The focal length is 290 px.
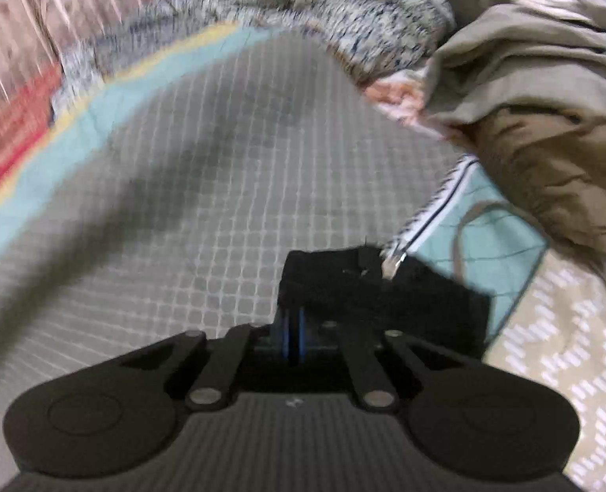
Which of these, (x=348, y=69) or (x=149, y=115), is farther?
(x=348, y=69)

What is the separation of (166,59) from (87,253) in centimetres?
18.2

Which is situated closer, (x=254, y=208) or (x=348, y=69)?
(x=254, y=208)

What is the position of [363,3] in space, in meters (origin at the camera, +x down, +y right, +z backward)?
(-0.283, 0.075, -0.251)

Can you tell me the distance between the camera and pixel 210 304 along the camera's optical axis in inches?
6.48

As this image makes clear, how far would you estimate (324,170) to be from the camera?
204 millimetres

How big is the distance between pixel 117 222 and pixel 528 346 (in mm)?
279

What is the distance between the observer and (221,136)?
0.212 m

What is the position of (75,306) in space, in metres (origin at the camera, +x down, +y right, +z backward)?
(0.046, -0.169, -0.167)

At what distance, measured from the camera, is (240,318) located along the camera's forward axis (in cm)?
15.8

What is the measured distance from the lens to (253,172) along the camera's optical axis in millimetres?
208

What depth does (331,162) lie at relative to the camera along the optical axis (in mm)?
207

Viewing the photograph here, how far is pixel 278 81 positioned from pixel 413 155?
0.425 ft

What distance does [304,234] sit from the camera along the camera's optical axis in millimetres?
180

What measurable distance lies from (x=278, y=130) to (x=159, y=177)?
0.101 meters

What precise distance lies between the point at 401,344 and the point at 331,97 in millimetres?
228

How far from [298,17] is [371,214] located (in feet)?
0.828

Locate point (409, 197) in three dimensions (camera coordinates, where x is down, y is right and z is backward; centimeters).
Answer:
(-3.2, 7.2, -18.6)

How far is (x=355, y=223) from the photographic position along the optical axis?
18.0 centimetres

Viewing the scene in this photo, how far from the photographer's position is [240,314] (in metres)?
0.159
